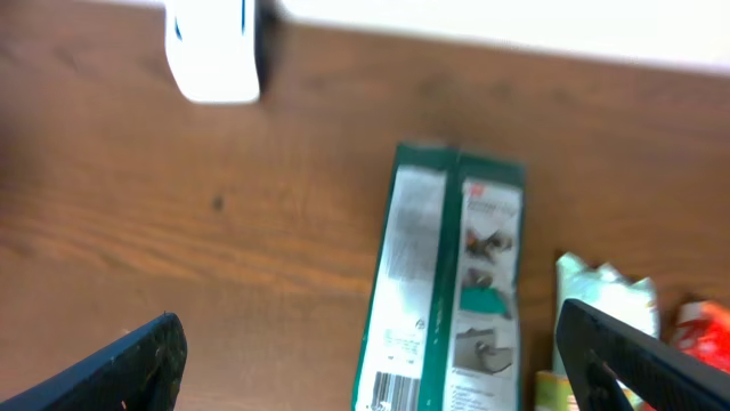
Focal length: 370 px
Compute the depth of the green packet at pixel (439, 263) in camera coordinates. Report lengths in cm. 33.8 cm
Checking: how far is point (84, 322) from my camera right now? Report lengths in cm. 32.1 cm
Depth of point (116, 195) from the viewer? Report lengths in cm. 37.1 cm
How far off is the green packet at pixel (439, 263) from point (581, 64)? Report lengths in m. 0.349 m
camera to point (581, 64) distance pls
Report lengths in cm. 47.9 cm
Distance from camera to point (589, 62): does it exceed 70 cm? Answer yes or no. no
